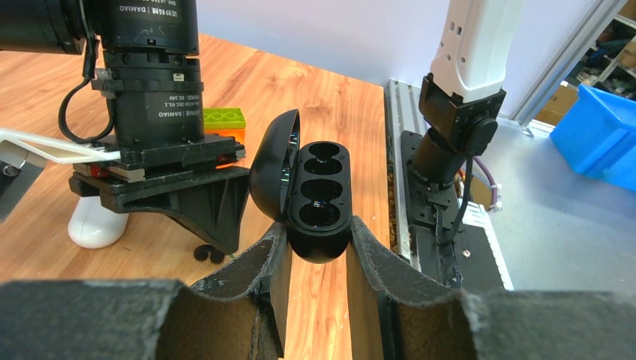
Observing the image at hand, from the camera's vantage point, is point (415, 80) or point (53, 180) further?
point (415, 80)

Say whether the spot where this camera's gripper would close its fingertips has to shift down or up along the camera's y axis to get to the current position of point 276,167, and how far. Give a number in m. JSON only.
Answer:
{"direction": "up", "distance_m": 0.023}

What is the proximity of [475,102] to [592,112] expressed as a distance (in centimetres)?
40.6

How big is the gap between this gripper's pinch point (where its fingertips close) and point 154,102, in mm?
130

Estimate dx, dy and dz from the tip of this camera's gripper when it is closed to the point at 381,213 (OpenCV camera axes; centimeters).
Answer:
(7.0, 1.9, 23.7)

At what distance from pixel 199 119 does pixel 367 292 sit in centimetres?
19.2

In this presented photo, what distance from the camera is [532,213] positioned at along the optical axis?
0.466 meters

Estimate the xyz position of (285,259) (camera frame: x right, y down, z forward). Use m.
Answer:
(-0.011, 0.022, 0.092)

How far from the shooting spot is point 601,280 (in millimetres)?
397

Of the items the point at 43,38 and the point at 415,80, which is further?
the point at 415,80

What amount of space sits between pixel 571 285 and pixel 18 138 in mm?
512

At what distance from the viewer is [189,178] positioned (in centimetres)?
21.3

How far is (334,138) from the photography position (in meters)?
0.478

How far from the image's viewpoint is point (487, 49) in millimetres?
307

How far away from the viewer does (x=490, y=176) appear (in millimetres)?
483

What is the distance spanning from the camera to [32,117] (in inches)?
13.97

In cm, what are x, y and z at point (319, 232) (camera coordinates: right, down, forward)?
(-0.2, 1.7, 11.5)

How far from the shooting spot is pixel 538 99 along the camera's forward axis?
2.166 feet

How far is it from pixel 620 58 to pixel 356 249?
4.168 metres

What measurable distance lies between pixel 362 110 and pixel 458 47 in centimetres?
25.6

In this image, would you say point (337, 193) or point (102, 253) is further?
point (102, 253)

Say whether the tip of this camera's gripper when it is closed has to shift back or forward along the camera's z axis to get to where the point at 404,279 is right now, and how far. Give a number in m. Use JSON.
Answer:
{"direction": "back", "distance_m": 0.071}

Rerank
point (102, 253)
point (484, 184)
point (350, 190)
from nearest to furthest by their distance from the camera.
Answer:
1. point (350, 190)
2. point (102, 253)
3. point (484, 184)

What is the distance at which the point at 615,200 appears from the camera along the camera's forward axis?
557 millimetres

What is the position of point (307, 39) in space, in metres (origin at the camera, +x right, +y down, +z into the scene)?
(-0.032, -0.287, 0.647)

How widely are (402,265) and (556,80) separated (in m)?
0.738

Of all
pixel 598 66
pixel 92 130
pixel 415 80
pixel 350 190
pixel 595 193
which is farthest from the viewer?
pixel 598 66
